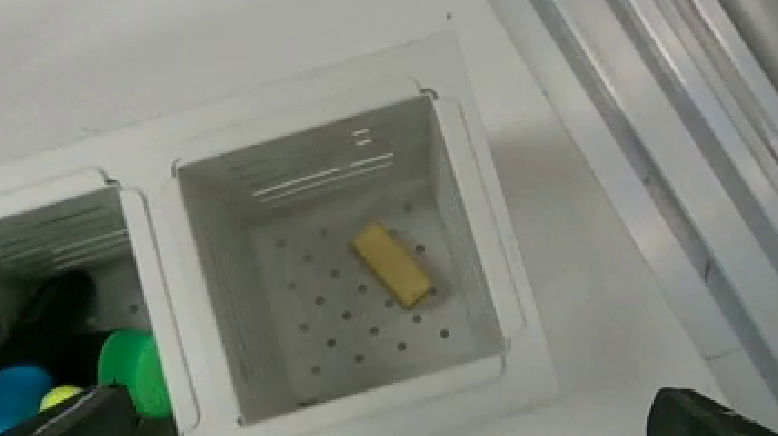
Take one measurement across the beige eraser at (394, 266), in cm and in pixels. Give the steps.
True size ≈ 3.4 cm
Edges: (362, 230), (421, 297)
Apparent size = √((421 - 362)² + (297 - 230)²) = 89 px
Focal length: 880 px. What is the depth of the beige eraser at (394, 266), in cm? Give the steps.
Distance from the camera = focal length × true size / apparent size = 880 × 3.4 / 89 = 33.6 cm
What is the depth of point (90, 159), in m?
0.241
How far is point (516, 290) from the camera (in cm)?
23.4
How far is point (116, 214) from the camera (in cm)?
27.5
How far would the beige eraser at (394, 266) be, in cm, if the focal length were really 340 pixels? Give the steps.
Distance from the camera = focal length × true size / apparent size = 340 × 3.4 / 89 = 13.0 cm
